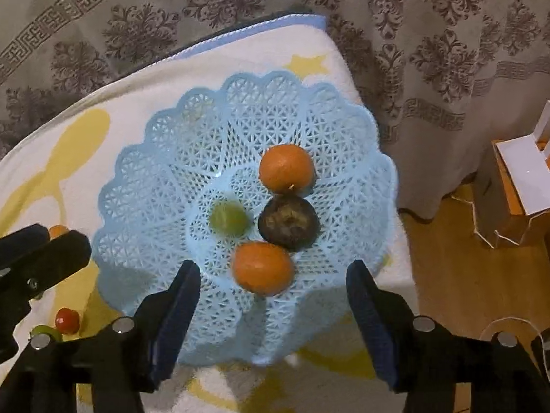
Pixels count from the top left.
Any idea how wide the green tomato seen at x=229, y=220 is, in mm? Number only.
31
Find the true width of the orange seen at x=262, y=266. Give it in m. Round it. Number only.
0.04
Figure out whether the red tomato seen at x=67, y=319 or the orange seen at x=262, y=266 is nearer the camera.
orange
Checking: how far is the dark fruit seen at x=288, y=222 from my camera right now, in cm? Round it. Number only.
19
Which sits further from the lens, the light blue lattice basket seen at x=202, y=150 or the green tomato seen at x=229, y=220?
light blue lattice basket
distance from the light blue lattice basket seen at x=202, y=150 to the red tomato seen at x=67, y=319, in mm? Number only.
217
